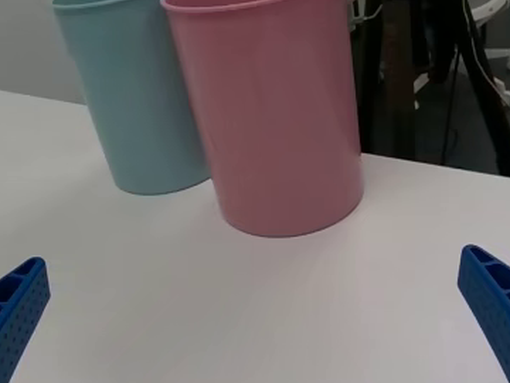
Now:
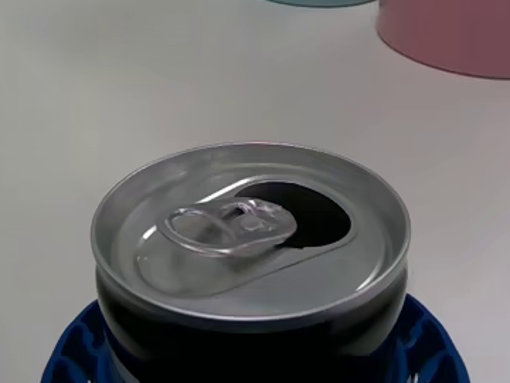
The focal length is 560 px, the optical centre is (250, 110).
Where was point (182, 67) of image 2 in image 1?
[71, 289]
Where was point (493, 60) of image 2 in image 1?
[295, 222]
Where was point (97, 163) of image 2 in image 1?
out of view
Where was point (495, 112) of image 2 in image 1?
[298, 269]
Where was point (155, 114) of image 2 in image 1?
[52, 345]
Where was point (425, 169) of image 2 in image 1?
[244, 341]
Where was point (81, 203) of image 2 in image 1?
out of view
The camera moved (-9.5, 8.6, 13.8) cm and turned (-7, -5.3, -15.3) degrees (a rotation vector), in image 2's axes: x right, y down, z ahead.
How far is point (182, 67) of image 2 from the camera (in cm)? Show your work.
In image 1: (71, 289)
Lens distortion: small
Without the rotation = (71, 289) rotated by (7, 5.3, 15.3) degrees = (100, 170)
Shift in y = 170 − 67 = 103 px
Pixels from centre = 170 − 110 = 60 px
Depth = (focal length × move down − pixels from centre × move ahead) ÷ shift = (560 × 8.6 − 60 × 13.8) ÷ 103 = (4816 − 828) ÷ 103 = 3988 ÷ 103 = 38.7 cm
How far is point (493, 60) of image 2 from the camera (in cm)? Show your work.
In image 1: (295, 222)
Lens distortion: small
Without the rotation = (295, 222) rotated by (7, 5.3, 15.3) degrees = (324, 168)
Shift in x = 324 − 493 = -169 px
Pixels from centre = 324 − 250 = 74 px
Depth = (focal length × move right − pixels from centre × move ahead) ÷ shift = (560 × (-9.5) − 74 × 13.8) ÷ (-169) = (-5320 − 1021.2) ÷ (-169) = -6341.2 ÷ (-169) = 37.5 cm
